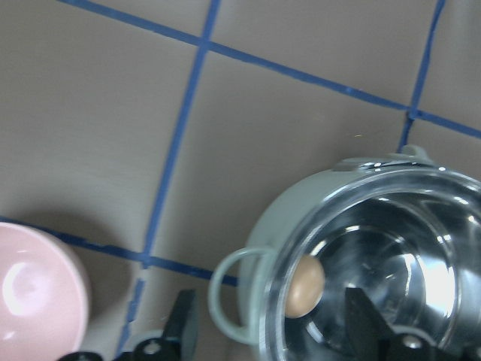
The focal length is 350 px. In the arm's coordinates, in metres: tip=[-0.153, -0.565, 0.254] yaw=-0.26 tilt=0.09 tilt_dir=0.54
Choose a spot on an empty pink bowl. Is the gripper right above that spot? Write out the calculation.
Empty pink bowl: pixel (33, 289)
Where the gripper would land: (240, 222)
Offset right in the picture: about -0.218 m
Offset up in the picture: about -0.060 m
Picture right, in the arm's axes = (cos(yaw), sin(yaw)) = (cos(-0.26), sin(-0.26)) = (0.966, -0.257)
Picture up, in the arm's axes = (-sin(yaw), cos(yaw)) = (0.257, 0.966)
Move = offset right * picture right + offset up * picture up = -0.218 * (0.966, -0.257) + (-0.060) * (0.257, 0.966) = (-0.226, -0.002) m
New position = tip + move = (-0.153, -0.565) + (-0.226, -0.002) = (-0.379, -0.567) m
Distance to move = sqrt((-0.226)^2 + (-0.002)^2) = 0.226 m
Lined up (within 0.02 m)? 0.226 >= 0.02, so no
